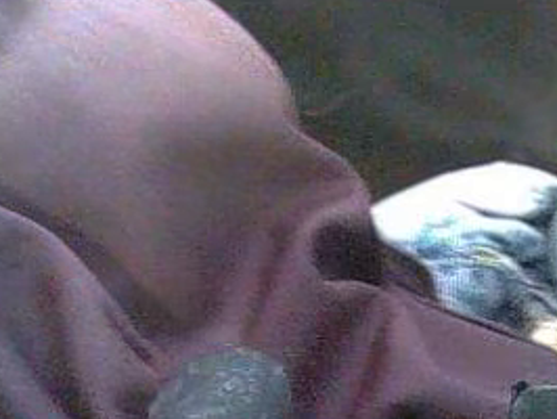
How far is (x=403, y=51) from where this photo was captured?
0.337m

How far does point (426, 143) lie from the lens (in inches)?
13.69

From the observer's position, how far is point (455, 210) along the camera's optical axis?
1.004 ft

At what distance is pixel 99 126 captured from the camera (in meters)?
0.184

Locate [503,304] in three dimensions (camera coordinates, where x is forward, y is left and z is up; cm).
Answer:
(28.7, -7.7, -3.3)

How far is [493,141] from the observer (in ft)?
1.109

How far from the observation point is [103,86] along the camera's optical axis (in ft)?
0.617

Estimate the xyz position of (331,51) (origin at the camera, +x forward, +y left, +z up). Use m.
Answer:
(0.340, -0.021, 0.060)

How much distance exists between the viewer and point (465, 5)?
1.059 feet

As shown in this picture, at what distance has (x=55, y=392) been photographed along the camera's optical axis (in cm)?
11.1

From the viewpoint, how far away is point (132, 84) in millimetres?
192
